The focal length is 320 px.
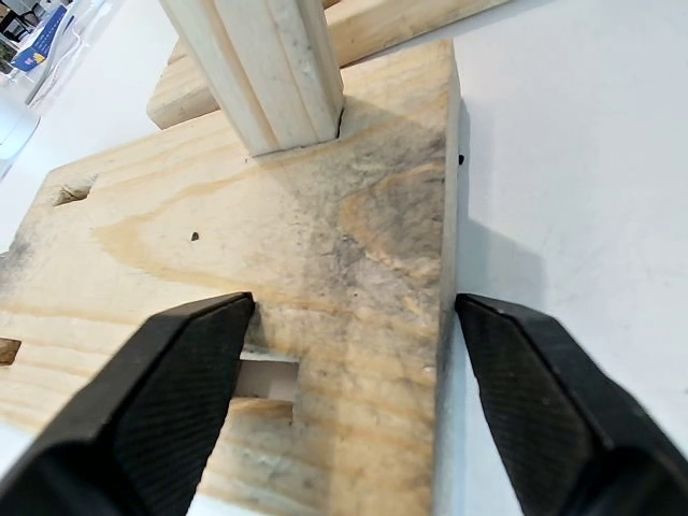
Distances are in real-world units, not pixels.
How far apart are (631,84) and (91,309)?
8.59 inches

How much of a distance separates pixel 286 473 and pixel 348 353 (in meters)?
0.034

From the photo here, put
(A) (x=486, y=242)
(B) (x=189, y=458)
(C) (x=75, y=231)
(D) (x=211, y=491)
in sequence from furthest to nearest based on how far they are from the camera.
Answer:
(C) (x=75, y=231), (A) (x=486, y=242), (D) (x=211, y=491), (B) (x=189, y=458)

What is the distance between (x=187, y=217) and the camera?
12.8 centimetres

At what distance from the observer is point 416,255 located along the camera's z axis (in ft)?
0.289

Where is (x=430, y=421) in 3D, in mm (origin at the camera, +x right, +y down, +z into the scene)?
(18, 32, 75)

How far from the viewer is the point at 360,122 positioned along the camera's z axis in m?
0.110

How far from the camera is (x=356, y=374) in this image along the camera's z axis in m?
0.082

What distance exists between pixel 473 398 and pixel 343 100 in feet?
0.351

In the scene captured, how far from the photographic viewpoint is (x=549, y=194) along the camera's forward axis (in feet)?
0.360

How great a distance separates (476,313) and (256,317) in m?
0.062

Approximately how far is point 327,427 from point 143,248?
0.105 meters

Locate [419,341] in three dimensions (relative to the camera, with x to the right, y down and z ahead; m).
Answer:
(0.016, 0.014, 0.078)

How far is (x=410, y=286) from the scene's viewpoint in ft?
0.278

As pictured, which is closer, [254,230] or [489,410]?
[489,410]

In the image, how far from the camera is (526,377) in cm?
6.3

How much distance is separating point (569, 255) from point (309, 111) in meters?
0.095

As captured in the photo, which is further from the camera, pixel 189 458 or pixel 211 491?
pixel 211 491

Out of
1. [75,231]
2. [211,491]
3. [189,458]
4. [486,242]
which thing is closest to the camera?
[189,458]

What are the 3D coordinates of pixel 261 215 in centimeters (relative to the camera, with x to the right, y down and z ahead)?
(-3.1, -2.3, 11.3)

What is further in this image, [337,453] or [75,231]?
[75,231]

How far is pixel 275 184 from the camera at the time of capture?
0.115 m

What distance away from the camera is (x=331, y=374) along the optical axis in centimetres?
8.4
